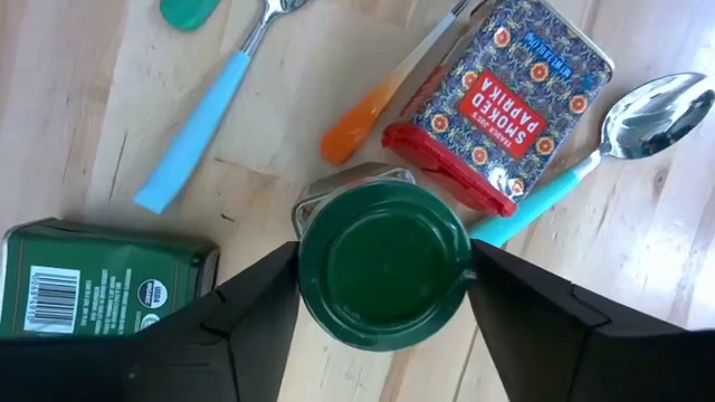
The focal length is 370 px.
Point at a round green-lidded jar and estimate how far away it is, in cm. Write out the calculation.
Location: (385, 251)
Endpoints: (367, 176), (401, 347)
Size in the image = √((401 − 367)² + (347 − 176)²) = 174 px
Actual size ≈ 4.4 cm
Depth = focal length × actual size / size in the image = 370 × 4.4 / 174 = 9.4 cm
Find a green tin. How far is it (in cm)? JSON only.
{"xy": [95, 280], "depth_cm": 15.8}
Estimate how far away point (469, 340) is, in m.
0.212
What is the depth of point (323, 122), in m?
0.190
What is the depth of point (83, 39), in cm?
17.3
